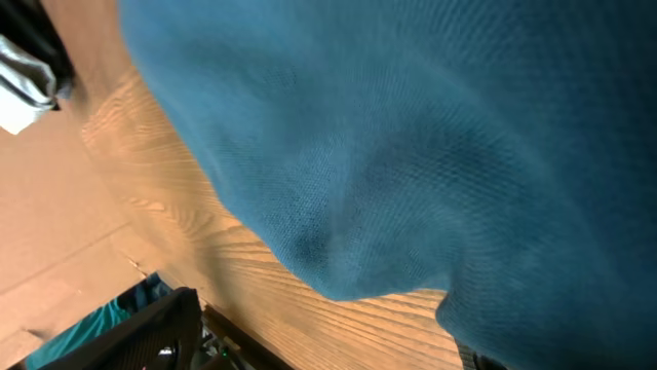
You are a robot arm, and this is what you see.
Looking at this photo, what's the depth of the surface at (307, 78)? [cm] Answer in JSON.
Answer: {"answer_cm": 9.2}
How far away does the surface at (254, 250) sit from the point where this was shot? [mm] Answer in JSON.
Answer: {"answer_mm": 312}
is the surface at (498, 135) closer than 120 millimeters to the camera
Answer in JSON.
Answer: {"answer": true}
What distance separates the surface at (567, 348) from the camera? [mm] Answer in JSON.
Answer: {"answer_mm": 64}
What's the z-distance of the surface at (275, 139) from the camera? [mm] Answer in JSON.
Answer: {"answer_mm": 110}
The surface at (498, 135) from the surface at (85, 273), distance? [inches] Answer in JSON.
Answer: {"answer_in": 40.2}
